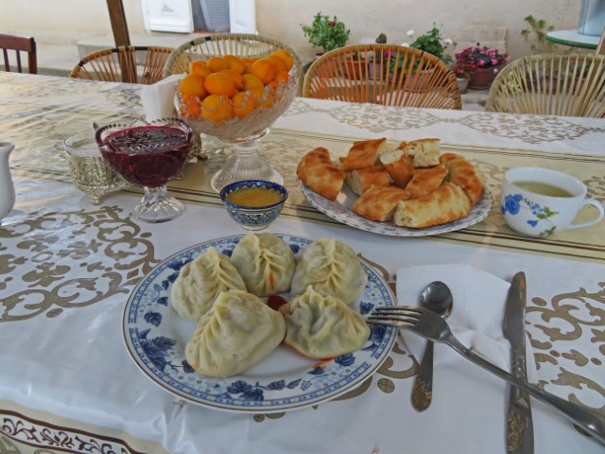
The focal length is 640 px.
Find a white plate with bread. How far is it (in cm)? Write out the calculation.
Position in the image: (395, 187)
Edges: (299, 178), (492, 199)
Span in pixels = √((492 - 299)² + (199 - 178)²) = 194 px
Real span ≈ 26.5 cm
Depth = focal length × real span / span in pixels = 640 × 26.5 / 194 = 87.4 cm
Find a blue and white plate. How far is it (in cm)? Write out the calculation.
Position in the image: (263, 378)
Edges: (123, 329), (380, 363)
Span in pixels = √((380 - 123)² + (363 - 329)²) = 259 px
Real span ≈ 24.5 cm
Depth = focal length × real span / span in pixels = 640 × 24.5 / 259 = 60.5 cm
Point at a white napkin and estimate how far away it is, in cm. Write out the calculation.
Position in the image: (464, 313)
Edges: (403, 268), (535, 369)
Span in pixels = √((535 - 403)² + (369 - 268)²) = 166 px
Real span ≈ 17.9 cm
Depth = focal length × real span / span in pixels = 640 × 17.9 / 166 = 69.0 cm
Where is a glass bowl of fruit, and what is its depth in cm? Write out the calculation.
Position in the image: (239, 108)
Edges: (232, 182), (243, 59)
Span in pixels = √((243 - 232)² + (182 - 59)²) = 123 px
Real span ≈ 17.5 cm
Depth = focal length × real span / span in pixels = 640 × 17.5 / 123 = 91.1 cm
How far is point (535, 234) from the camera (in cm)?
82.0
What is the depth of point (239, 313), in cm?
61.1
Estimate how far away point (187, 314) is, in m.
0.66
